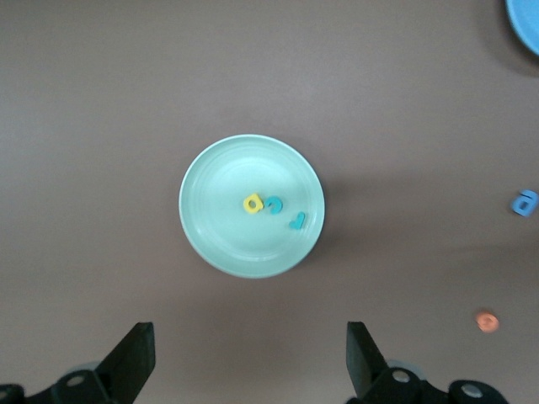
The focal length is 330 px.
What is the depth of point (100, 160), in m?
0.469
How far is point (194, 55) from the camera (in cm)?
43.1
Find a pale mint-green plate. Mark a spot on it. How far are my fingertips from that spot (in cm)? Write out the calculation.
Where the fingertips would meet: at (251, 329), depth: about 16.4 cm
Pale mint-green plate: at (246, 244), depth: about 47.2 cm
Forward = object depth - fingertip depth = 47.2 - 16.4 = 30.8 cm
Right of the fingertips: about -2.7 cm
Down from the fingertips: about -0.6 cm
Total distance = sqrt(forward^2 + right^2 + down^2) = sqrt(30.8^2 + (-2.7)^2 + (-0.6)^2) = 30.9 cm
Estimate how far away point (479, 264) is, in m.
0.462
